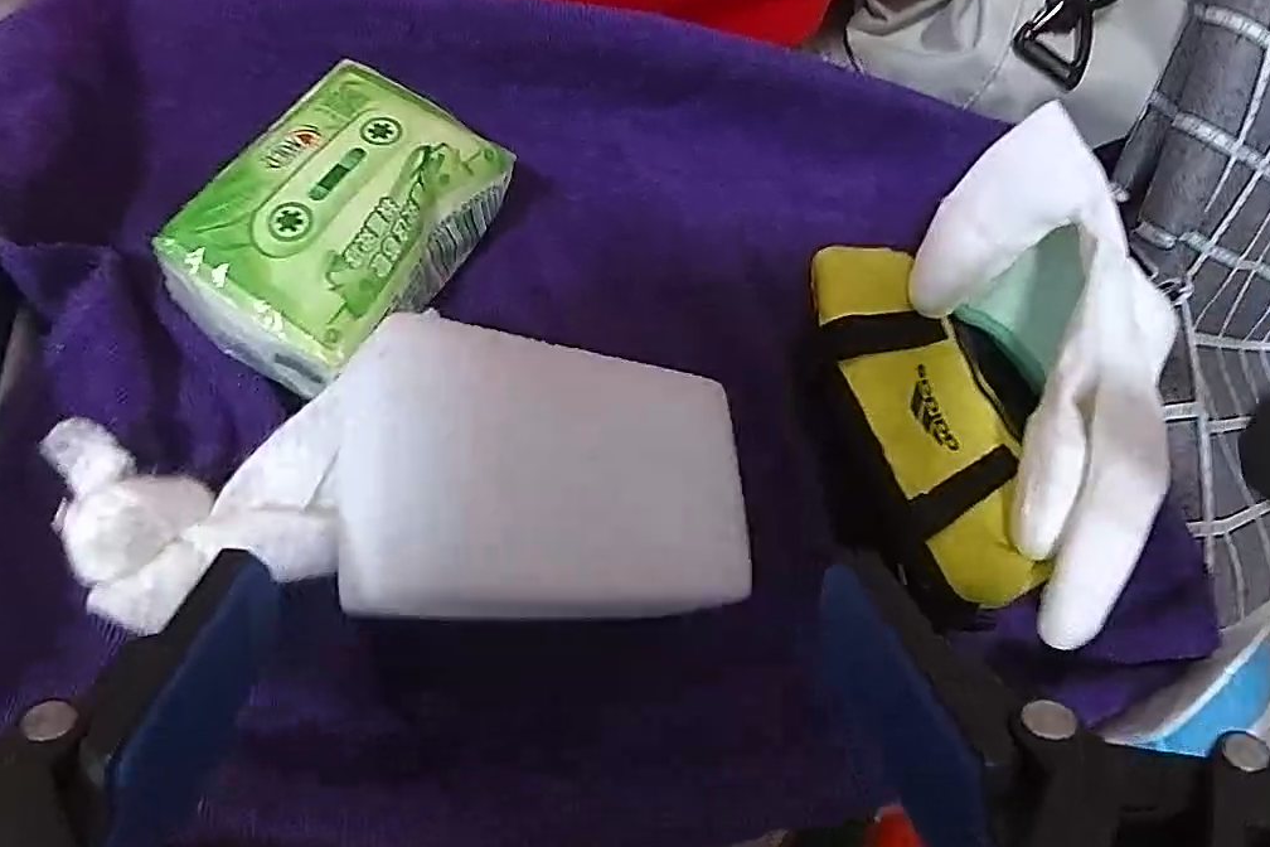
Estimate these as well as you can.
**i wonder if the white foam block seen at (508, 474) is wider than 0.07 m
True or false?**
False.

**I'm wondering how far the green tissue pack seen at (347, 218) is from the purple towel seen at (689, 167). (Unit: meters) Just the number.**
0.12

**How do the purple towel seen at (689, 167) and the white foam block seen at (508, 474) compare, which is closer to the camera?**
white foam block

